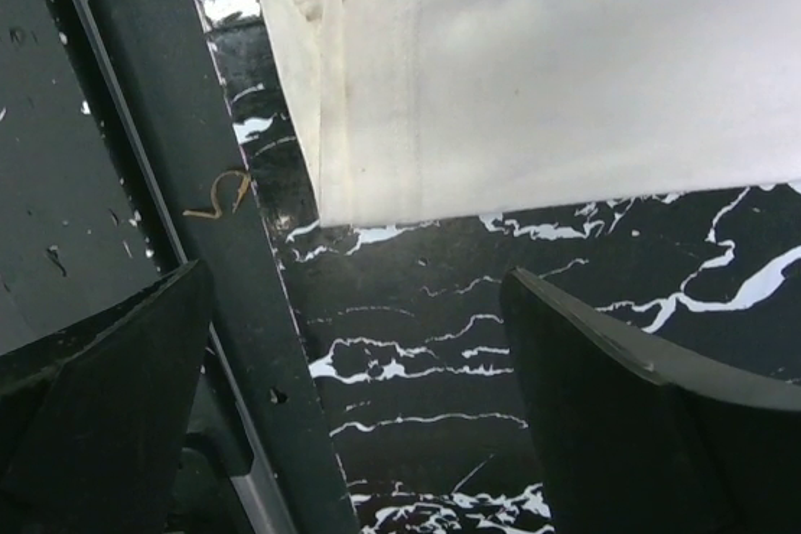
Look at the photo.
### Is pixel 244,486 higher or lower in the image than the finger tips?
Lower

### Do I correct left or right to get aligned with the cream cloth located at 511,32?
Right

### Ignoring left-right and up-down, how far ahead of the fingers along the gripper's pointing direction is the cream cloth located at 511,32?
~0.058 meters

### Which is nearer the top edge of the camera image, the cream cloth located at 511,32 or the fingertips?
The cream cloth located at 511,32

